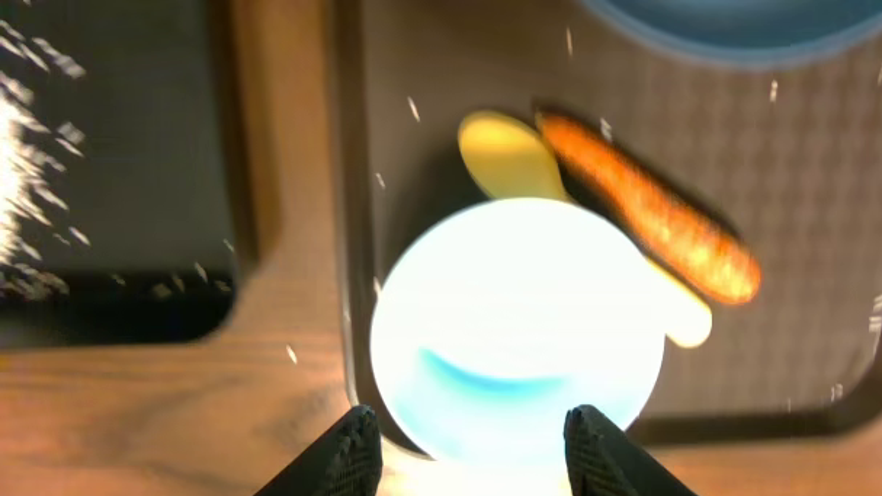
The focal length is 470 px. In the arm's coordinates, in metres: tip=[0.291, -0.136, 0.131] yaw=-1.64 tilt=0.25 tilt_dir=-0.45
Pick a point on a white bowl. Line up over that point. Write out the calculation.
White bowl: pixel (518, 332)
Where the gripper would land: (439, 269)
Gap right in the image ~ 0.038 m
Gap up in the image ~ -0.033 m
Image right, in the arm's axes = (cos(yaw), sin(yaw)) = (cos(-1.64), sin(-1.64)) = (-0.069, -0.998)
Image up, in the arm's axes = (-sin(yaw), cos(yaw)) = (0.998, -0.069)
Move = gap right * image right + gap up * image up = 0.038 * (-0.069, -0.998) + (-0.033) * (0.998, -0.069) = (-0.036, -0.036) m
Target = tip + move = (0.291, -0.136) + (-0.036, -0.036) = (0.255, -0.172) m
Distance to move = sqrt((-0.036)**2 + (-0.036)**2) = 0.051 m
Lined up before moving (within 0.02 m)? 0.051 >= 0.02, so no
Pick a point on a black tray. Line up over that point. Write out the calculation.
Black tray: pixel (153, 191)
Where the gripper would land: (439, 269)
Gap right in the image ~ -0.129 m
Gap up in the image ~ 0.036 m
Image right, in the arm's axes = (cos(yaw), sin(yaw)) = (cos(-1.64), sin(-1.64)) = (-0.069, -0.998)
Image up, in the arm's axes = (-sin(yaw), cos(yaw)) = (0.998, -0.069)
Move = gap right * image right + gap up * image up = -0.129 * (-0.069, -0.998) + 0.036 * (0.998, -0.069) = (0.045, 0.126) m
Target = tip + move = (0.291, -0.136) + (0.045, 0.126) = (0.336, -0.010) m
Distance to move = sqrt(0.045**2 + 0.126**2) = 0.134 m
Lined up before moving (within 0.02 m)? 0.134 >= 0.02, so no
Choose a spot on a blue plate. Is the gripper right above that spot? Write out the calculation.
Blue plate: pixel (750, 34)
Where the gripper would land: (439, 269)
Gap right in the image ~ 0.137 m
Gap up in the image ~ 0.108 m
Image right, in the arm's axes = (cos(yaw), sin(yaw)) = (cos(-1.64), sin(-1.64)) = (-0.069, -0.998)
Image up, in the arm's axes = (-sin(yaw), cos(yaw)) = (0.998, -0.069)
Move = gap right * image right + gap up * image up = 0.137 * (-0.069, -0.998) + 0.108 * (0.998, -0.069) = (0.098, -0.144) m
Target = tip + move = (0.291, -0.136) + (0.098, -0.144) = (0.389, -0.280) m
Distance to move = sqrt(0.098**2 + (-0.144)**2) = 0.174 m
Lined up (within 0.02 m)? 0.174 >= 0.02, so no
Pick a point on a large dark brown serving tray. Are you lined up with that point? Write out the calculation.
Large dark brown serving tray: pixel (792, 144)
Where the gripper would land: (439, 269)
Gap right in the image ~ 0.169 m
Gap up in the image ~ 0.061 m
Image right, in the arm's axes = (cos(yaw), sin(yaw)) = (cos(-1.64), sin(-1.64)) = (-0.069, -0.998)
Image up, in the arm's axes = (-sin(yaw), cos(yaw)) = (0.998, -0.069)
Move = gap right * image right + gap up * image up = 0.169 * (-0.069, -0.998) + 0.061 * (0.998, -0.069) = (0.049, -0.173) m
Target = tip + move = (0.291, -0.136) + (0.049, -0.173) = (0.340, -0.309) m
Distance to move = sqrt(0.049**2 + (-0.173)**2) = 0.180 m
Lined up (within 0.02 m)? 0.180 >= 0.02, so no
